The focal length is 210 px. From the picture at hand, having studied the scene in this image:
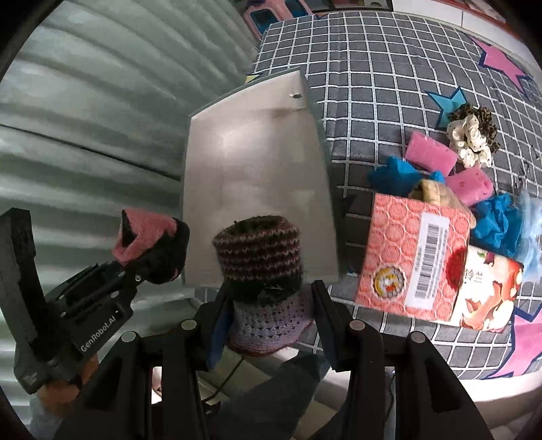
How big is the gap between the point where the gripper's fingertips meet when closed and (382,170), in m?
0.19

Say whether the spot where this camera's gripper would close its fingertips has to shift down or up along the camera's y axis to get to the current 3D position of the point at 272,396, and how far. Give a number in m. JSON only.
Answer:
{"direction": "down", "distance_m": 0.303}

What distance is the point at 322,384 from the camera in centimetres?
68.0

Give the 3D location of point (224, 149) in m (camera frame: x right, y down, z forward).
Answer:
(-0.079, -0.132, 0.313)

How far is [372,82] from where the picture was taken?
0.766 feet

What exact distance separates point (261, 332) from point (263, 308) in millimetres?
12

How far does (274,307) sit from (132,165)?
2.577 feet

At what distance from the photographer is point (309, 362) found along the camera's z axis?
487 mm

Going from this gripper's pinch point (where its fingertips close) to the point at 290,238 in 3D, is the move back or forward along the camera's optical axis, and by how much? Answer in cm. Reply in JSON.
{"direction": "back", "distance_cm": 4.1}

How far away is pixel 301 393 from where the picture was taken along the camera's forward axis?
35.5 cm

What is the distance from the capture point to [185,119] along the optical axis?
0.78 m

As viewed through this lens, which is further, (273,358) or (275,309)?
(273,358)

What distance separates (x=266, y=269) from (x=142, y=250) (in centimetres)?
10.6

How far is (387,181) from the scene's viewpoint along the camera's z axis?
21.2 centimetres

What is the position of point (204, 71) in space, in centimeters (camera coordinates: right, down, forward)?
(-34.7, -80.1, 77.7)

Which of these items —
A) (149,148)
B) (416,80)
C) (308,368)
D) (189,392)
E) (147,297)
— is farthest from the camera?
(147,297)

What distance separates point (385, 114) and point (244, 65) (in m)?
1.24

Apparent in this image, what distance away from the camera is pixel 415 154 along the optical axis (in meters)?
0.20

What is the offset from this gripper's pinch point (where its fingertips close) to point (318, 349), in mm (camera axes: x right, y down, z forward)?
(57, 115, 102)

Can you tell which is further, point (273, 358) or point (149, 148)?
point (273, 358)

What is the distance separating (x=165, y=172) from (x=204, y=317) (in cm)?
84.7

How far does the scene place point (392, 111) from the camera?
0.22 metres

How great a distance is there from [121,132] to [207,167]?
55.4 cm

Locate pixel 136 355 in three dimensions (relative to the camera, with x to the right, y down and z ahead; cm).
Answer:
(-4.6, 4.2, 5.0)

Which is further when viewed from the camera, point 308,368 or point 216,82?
point 216,82

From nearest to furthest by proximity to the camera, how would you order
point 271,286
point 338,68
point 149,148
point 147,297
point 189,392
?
point 189,392 → point 271,286 → point 338,68 → point 149,148 → point 147,297

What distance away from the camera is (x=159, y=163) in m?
0.72
